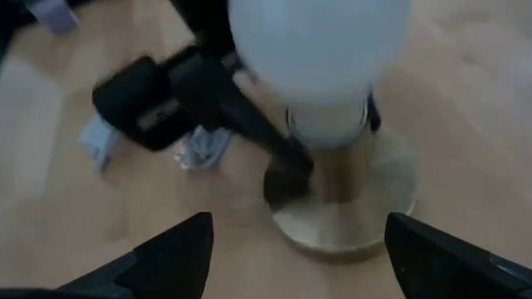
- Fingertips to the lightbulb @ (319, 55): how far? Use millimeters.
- 58 millimeters
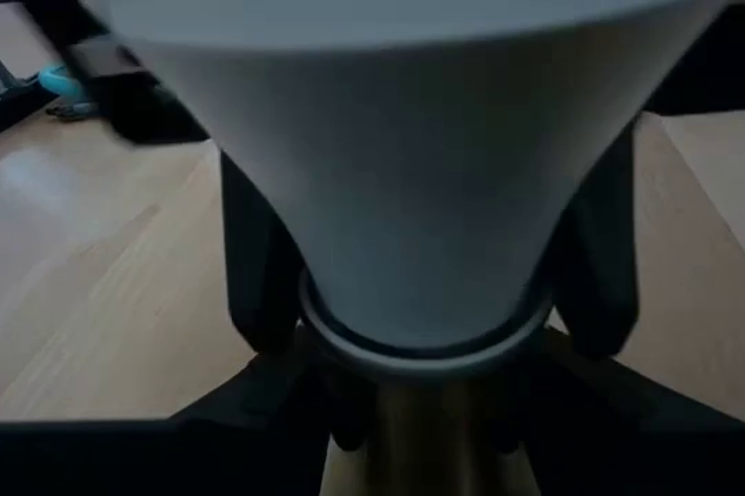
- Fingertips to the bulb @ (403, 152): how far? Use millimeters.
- 72 millimeters
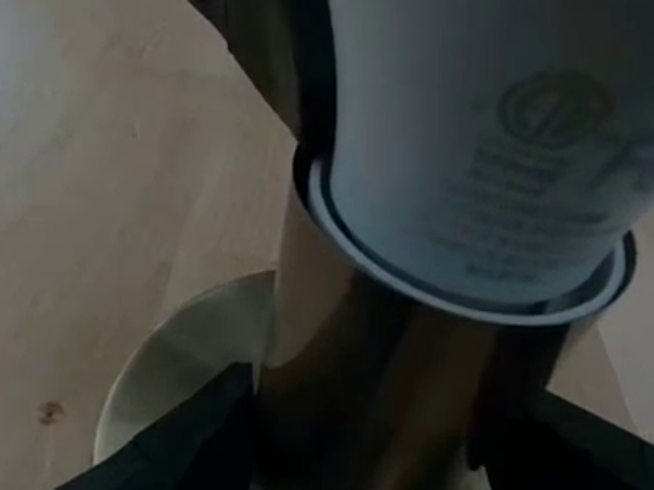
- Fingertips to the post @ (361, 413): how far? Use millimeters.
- 34 millimeters
